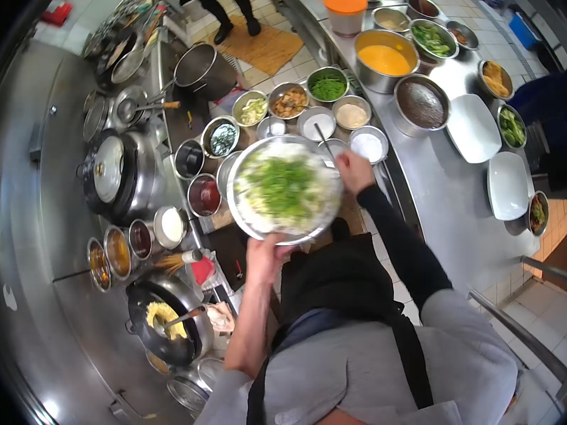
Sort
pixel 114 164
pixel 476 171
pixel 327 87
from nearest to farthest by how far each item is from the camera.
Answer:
1. pixel 476 171
2. pixel 327 87
3. pixel 114 164

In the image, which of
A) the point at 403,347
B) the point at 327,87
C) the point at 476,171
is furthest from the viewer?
the point at 327,87

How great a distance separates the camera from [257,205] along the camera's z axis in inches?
17.41

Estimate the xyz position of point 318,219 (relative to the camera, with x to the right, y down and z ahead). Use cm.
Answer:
(7.6, 1.6, 47.3)

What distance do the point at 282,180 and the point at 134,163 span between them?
89.0 cm

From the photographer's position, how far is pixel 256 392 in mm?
223

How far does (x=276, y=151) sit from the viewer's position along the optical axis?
0.424 meters

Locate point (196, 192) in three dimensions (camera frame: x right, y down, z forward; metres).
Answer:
(-0.342, -0.079, 0.802)

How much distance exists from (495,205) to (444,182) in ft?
0.670

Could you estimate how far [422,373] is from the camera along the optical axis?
15.0cm

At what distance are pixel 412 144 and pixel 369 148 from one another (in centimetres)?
14.2

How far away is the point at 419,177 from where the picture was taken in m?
0.565

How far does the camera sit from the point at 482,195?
1.617 feet

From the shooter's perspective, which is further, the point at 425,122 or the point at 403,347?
the point at 425,122

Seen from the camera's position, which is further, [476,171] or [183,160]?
[183,160]

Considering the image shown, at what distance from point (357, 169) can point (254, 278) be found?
1.121 ft

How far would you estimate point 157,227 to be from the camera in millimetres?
815

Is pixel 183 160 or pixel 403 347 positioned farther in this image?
pixel 183 160

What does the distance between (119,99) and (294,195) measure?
1211 mm

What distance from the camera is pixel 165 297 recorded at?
82.6 centimetres

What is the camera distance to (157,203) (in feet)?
3.175

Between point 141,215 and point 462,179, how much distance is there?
1.389 metres

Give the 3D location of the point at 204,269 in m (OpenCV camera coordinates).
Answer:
(-0.329, 0.233, 0.838)
